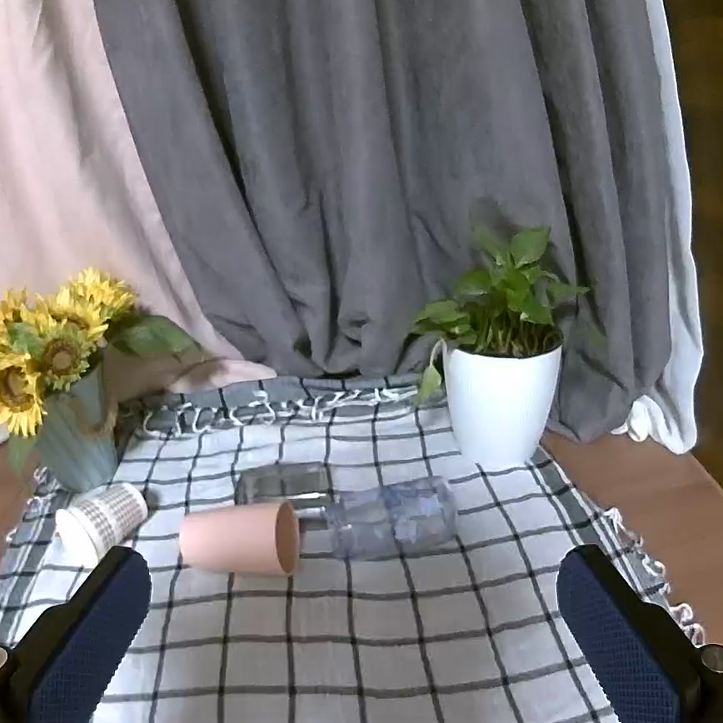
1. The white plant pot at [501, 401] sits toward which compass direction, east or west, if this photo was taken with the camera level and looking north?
east
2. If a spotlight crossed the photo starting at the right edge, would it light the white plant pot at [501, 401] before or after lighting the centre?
before
